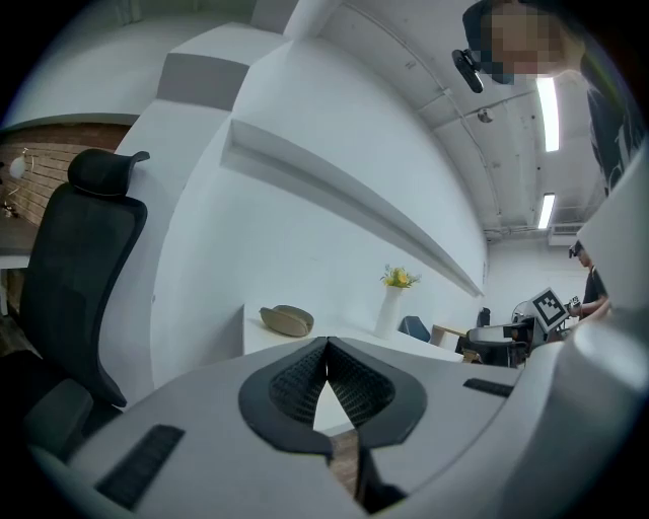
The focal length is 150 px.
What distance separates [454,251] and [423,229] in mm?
839

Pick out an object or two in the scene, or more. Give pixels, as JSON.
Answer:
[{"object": "brick wall", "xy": [61, 161]}]

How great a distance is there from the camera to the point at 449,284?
5.866 feet

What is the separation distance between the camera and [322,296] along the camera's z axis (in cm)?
83.0

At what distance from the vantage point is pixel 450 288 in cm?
181.2

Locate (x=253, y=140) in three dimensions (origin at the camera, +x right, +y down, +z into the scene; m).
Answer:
(-0.341, -0.567, 0.584)

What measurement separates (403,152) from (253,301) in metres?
1.451

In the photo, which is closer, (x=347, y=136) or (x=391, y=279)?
(x=391, y=279)

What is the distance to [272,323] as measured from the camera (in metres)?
0.428

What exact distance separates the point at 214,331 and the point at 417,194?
1565mm

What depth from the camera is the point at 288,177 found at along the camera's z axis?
29.37 inches

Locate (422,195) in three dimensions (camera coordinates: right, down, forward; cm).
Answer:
(81.0, -52.8, 108.9)

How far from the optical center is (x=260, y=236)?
0.680m

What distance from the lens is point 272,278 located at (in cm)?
70.2

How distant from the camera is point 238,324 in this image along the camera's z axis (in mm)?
618

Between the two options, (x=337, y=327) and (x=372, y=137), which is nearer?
(x=337, y=327)

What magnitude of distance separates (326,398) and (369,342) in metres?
0.390

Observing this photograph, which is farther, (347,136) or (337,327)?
(347,136)
